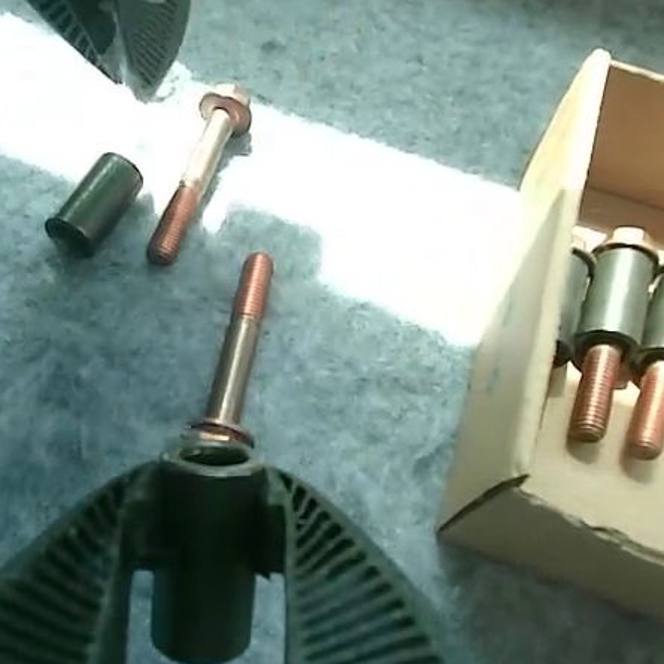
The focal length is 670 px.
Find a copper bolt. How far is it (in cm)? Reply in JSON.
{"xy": [603, 360], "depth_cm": 19.8}
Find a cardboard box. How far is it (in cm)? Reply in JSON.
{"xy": [639, 509], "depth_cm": 18.8}
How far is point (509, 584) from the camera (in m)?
0.18
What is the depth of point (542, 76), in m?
0.28
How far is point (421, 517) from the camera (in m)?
0.18
